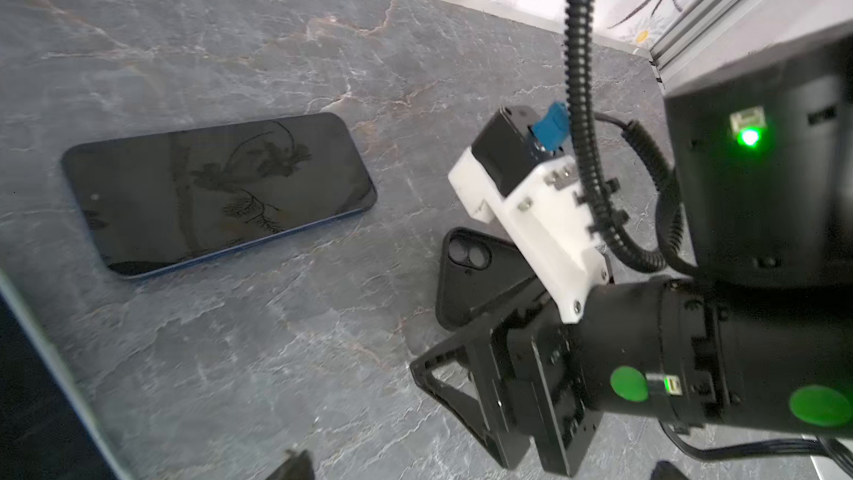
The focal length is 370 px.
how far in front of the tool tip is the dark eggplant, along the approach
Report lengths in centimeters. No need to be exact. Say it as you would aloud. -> Not in the image.
